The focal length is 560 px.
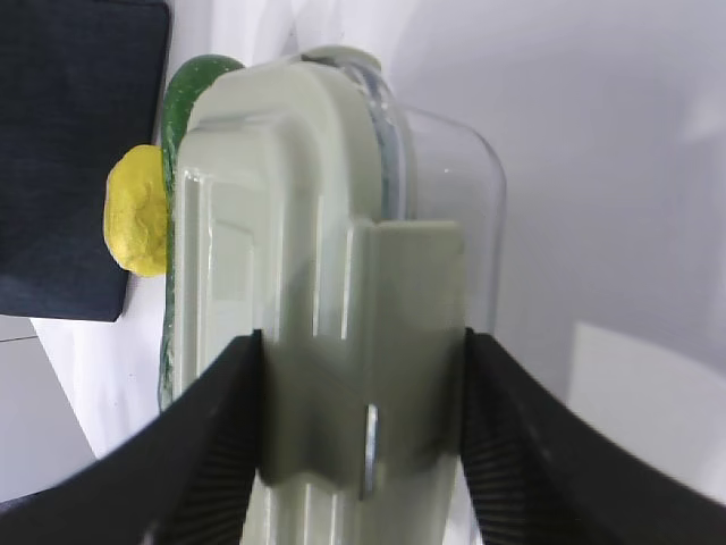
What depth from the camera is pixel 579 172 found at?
130 millimetres

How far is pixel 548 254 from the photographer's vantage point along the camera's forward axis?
5.43 inches

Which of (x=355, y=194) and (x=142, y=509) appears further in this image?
(x=355, y=194)

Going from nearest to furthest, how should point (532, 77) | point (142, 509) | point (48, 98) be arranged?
point (142, 509) < point (532, 77) < point (48, 98)

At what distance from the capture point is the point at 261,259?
0.115 metres

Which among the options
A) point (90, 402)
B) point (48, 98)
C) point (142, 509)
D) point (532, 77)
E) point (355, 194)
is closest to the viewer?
point (142, 509)

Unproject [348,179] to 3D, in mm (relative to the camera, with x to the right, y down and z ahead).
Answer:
(-3, -12, 95)

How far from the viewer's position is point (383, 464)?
99mm

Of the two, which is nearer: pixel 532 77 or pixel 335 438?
pixel 335 438

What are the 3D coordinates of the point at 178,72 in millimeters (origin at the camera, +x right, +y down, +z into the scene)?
(-71, -68, 213)

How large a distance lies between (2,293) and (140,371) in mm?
101

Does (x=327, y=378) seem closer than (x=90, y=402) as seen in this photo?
Yes

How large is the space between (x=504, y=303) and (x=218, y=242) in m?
0.076

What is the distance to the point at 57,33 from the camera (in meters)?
0.286

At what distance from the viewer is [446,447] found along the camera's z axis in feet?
0.347

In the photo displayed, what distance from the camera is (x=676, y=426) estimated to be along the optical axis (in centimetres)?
11.8

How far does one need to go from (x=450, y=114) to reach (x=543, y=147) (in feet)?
0.106

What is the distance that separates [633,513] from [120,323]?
0.421 meters

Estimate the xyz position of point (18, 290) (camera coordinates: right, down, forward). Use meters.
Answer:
(-0.213, 0.023, 0.345)

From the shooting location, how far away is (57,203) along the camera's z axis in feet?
1.080

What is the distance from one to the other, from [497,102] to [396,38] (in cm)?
4.7

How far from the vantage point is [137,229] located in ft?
0.899

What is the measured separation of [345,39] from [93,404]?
43.8 centimetres
